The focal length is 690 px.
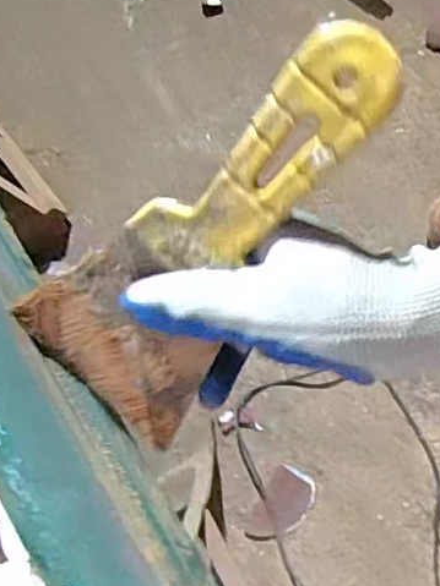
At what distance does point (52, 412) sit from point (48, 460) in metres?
0.02

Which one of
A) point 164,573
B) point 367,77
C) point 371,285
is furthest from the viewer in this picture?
point 164,573

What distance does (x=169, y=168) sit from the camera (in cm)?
122.1

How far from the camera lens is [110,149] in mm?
1230

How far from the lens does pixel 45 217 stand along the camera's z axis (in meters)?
1.19

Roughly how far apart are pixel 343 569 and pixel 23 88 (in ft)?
3.26

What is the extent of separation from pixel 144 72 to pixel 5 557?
1082 millimetres

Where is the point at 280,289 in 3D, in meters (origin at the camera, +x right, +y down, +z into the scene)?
(0.023, -0.002, 0.260)

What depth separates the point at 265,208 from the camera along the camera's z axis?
262mm

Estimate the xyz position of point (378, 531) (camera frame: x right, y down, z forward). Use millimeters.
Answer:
(259, 390, 1114)

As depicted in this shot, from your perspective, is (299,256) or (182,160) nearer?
(299,256)

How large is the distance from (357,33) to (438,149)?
1.02m

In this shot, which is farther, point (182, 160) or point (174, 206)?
point (182, 160)

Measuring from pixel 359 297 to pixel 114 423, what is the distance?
142 mm

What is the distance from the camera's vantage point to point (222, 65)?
1263mm

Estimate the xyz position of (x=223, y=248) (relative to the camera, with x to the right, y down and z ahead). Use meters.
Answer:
(0.002, -0.018, 0.274)

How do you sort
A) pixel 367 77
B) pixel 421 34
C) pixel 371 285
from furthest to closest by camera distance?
pixel 421 34 → pixel 371 285 → pixel 367 77

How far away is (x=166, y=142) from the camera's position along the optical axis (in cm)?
121.7

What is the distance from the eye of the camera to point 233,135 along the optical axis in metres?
1.23

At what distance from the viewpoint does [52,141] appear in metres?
1.24

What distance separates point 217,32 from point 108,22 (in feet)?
0.66

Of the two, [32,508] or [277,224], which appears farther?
[32,508]

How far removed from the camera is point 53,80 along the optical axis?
1.26 meters
